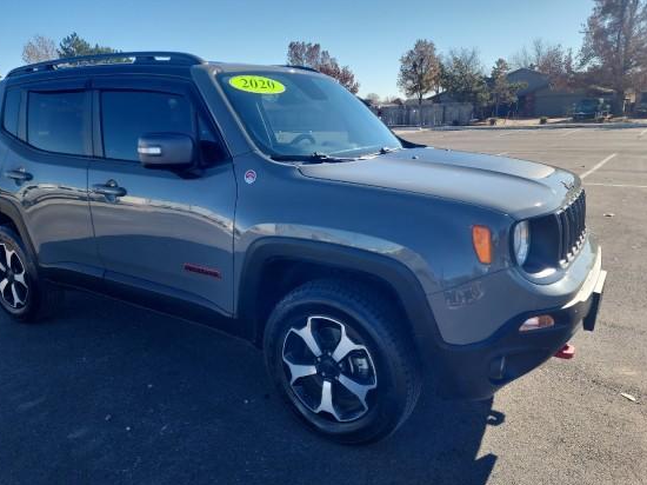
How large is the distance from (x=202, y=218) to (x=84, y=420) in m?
1.38

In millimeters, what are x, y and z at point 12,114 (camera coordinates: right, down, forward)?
(-2493, -1023, 3963)

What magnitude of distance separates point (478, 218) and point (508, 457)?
129cm

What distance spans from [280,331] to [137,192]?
125 centimetres

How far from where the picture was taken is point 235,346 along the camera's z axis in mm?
3883

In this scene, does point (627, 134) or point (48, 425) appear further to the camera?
point (627, 134)

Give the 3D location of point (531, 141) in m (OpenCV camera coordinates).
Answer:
(9.73, -4.72, 24.26)

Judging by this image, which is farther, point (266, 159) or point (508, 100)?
point (508, 100)

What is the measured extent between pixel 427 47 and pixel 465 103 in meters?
10.1

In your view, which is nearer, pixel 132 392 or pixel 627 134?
pixel 132 392

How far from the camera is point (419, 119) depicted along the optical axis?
53372mm

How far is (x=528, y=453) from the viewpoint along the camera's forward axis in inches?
104

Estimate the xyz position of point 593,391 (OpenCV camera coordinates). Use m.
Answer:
(1.65, 0.91, 3.18)

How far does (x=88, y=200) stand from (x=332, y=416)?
2122 millimetres

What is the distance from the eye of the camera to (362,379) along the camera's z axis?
8.48 ft

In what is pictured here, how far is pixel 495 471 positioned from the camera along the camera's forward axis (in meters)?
2.51

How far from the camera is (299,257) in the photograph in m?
2.51

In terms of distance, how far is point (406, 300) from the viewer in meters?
2.29

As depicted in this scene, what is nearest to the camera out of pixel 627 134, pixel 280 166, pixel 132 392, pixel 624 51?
pixel 280 166

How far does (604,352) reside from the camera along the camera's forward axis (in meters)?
3.65

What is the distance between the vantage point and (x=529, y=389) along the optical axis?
3.22 metres

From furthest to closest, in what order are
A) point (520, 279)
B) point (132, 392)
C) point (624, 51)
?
point (624, 51)
point (132, 392)
point (520, 279)

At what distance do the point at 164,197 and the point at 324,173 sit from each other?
999 mm
